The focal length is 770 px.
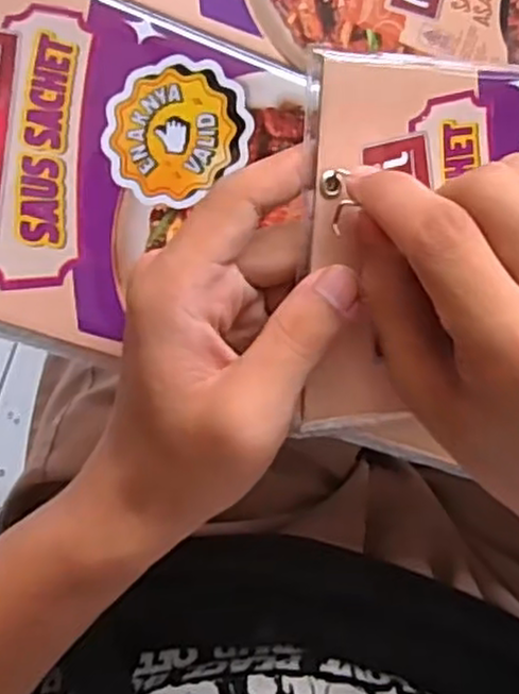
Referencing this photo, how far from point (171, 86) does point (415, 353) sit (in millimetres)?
136

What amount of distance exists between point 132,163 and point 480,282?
0.148m

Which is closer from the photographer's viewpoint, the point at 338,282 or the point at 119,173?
the point at 338,282

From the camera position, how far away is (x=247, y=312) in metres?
0.271

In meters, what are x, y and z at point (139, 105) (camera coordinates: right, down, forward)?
(-0.045, -0.092, 0.283)

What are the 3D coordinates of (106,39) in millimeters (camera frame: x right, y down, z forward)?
(-57, -114, 274)

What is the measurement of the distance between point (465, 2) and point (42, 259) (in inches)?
7.87

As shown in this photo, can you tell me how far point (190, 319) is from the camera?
24.2 cm

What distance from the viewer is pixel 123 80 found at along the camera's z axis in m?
0.279

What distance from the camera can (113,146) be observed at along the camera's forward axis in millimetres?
286

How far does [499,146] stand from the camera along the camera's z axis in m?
0.263

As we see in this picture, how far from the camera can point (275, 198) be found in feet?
0.810

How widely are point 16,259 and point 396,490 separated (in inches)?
9.62

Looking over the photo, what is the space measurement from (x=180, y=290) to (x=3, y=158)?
0.321 ft

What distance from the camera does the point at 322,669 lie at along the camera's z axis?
384 millimetres

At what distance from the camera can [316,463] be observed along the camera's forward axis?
1.450 feet

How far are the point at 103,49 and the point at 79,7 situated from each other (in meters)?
0.017

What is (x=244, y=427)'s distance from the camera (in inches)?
9.22

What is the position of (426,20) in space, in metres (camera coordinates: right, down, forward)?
(0.069, -0.135, 0.297)
